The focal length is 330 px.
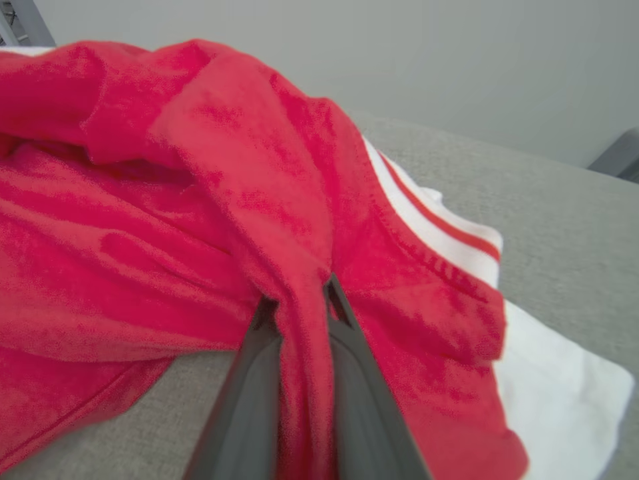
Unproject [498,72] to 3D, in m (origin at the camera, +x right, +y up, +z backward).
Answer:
(0.235, 0.220, -0.436)

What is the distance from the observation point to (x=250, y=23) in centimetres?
44.7

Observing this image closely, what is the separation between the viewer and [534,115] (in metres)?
0.473

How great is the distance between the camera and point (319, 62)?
1.550ft

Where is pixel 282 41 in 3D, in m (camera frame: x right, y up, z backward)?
(-0.052, 0.276, -0.458)

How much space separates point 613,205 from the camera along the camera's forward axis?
0.668 ft

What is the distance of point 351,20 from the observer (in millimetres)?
421

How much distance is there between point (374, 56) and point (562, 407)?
457 mm

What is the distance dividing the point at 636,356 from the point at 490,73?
414 mm

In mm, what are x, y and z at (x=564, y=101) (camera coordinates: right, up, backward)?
(334, 189, -449)

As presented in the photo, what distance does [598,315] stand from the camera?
0.484 feet

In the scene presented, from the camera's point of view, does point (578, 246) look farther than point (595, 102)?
No

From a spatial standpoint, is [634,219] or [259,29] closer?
[634,219]

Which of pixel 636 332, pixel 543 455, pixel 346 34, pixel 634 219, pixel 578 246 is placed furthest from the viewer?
pixel 346 34

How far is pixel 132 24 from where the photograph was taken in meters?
0.476

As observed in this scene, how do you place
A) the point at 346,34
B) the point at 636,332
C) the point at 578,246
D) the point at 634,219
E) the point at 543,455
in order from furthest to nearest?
the point at 346,34, the point at 634,219, the point at 578,246, the point at 636,332, the point at 543,455

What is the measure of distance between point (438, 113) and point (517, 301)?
424 mm

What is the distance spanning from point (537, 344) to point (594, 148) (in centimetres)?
51.9

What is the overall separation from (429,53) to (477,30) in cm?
5.9

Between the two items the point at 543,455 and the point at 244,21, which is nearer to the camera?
the point at 543,455

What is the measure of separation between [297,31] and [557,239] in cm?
41.9

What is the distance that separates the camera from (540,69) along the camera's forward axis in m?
0.422

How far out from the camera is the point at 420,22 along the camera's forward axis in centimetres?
40.8
